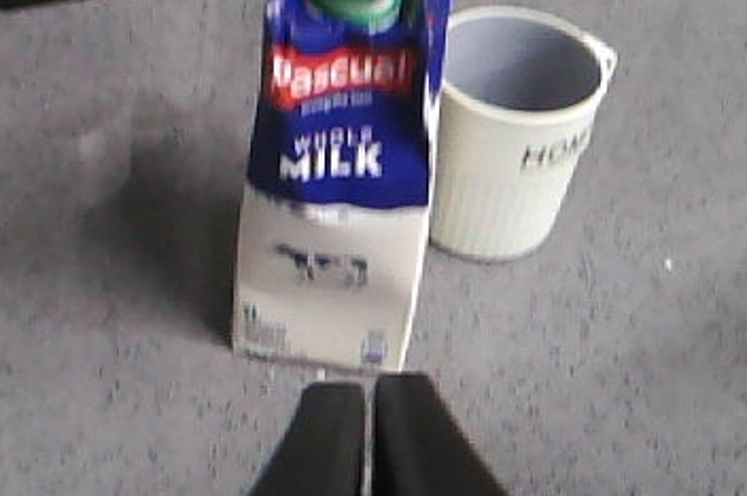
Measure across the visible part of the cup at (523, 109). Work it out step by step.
Physical size ≈ 11.8 cm
Edge pixels: (505, 260), (536, 11)
Size in pixels = sqrt((536 - 505)^2 + (260 - 11)^2) = 251 px
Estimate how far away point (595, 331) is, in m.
0.475
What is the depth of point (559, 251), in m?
0.508
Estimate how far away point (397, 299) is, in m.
0.406
